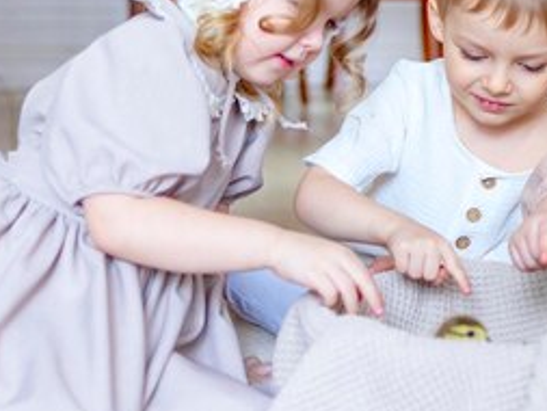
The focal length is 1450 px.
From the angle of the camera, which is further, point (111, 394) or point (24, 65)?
point (24, 65)

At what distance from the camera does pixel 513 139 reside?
6.02 feet

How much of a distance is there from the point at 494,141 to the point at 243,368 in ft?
1.51

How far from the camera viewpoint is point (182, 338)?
1584 mm

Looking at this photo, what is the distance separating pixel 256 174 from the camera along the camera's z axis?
171 centimetres

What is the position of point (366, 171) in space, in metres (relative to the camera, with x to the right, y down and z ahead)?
(0.12, -0.04, 1.84)

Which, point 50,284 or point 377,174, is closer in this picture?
point 50,284

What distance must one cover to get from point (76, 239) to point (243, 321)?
603mm

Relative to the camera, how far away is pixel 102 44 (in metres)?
1.46

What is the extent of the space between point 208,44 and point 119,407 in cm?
37

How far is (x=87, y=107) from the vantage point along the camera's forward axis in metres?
1.43

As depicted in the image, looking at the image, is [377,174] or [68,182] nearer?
[68,182]

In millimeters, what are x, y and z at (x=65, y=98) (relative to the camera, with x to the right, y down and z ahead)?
(-202, -105, 1441)

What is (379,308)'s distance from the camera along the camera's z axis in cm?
136

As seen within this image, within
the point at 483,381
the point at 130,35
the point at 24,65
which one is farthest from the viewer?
the point at 24,65

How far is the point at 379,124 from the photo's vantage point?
1858 millimetres

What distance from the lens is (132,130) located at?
1409 mm

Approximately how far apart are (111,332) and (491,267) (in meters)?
0.43

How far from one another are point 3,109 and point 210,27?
3.78 meters

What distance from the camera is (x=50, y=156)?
1462 mm

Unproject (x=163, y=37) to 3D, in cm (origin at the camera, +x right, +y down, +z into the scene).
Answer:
(-11, -17, 146)

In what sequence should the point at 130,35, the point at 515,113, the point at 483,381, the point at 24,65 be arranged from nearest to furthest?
the point at 483,381 → the point at 130,35 → the point at 515,113 → the point at 24,65

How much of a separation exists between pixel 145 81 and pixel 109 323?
0.24 meters
